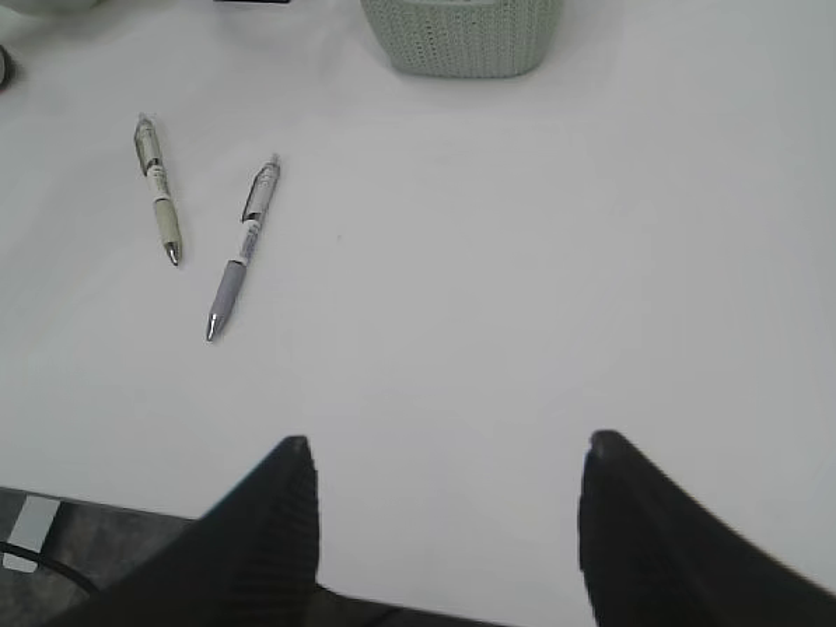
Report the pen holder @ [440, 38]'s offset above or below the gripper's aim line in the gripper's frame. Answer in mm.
46 millimetres up.

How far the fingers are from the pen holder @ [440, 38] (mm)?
419 millimetres.

